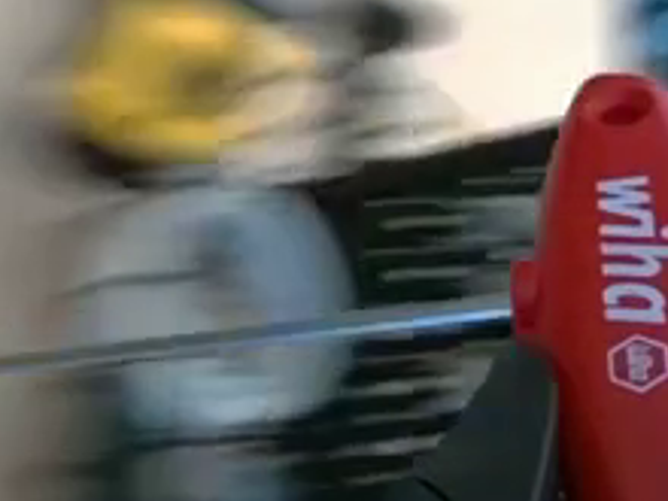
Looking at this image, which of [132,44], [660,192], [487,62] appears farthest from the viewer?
[487,62]

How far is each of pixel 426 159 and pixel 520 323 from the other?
360 millimetres

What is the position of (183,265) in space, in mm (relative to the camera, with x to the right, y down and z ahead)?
(-57, 6, 421)

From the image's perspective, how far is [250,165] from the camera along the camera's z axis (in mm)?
562

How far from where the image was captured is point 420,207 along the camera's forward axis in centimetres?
46.0

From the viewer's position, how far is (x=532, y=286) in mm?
112

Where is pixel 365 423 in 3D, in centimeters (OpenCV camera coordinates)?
(1.6, 7.4, 43.2)

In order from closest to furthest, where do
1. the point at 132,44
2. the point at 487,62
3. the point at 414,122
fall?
the point at 132,44 → the point at 414,122 → the point at 487,62

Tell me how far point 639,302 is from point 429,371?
1.073ft

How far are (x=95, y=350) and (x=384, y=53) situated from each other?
412 mm

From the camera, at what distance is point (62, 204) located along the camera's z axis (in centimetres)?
44.1

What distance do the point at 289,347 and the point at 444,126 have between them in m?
0.399

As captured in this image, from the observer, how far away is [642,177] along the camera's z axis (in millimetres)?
111

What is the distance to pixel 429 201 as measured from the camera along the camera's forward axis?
458mm

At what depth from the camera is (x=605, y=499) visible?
9.2 centimetres

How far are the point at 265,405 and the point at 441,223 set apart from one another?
0.110 metres

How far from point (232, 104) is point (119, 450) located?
13.6cm

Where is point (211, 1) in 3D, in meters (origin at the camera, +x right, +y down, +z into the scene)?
(-0.036, -0.078, 0.324)

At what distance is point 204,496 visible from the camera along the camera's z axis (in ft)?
1.333

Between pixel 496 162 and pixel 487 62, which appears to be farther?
pixel 487 62

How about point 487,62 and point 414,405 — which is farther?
point 487,62

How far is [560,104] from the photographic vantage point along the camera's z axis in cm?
112.9

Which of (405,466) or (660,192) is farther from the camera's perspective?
(405,466)
